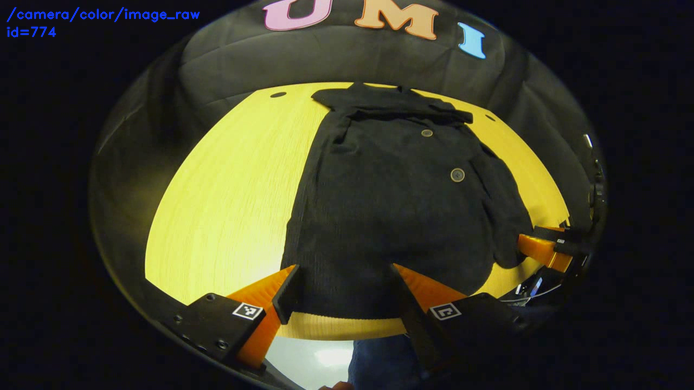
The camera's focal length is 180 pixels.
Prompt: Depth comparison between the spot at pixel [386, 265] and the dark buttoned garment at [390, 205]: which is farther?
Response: The dark buttoned garment at [390, 205].

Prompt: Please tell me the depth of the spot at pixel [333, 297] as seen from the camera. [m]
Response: 0.120 meters.

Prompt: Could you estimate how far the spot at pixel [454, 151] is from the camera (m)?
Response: 0.230 meters.

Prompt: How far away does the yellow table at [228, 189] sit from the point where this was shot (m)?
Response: 0.187 meters.

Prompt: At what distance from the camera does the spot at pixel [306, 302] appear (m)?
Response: 0.118 meters.

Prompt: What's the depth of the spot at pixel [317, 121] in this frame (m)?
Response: 0.288 meters.

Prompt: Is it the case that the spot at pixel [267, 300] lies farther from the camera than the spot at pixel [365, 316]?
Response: No.

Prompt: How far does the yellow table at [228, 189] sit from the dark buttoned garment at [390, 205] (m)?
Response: 0.201 meters.

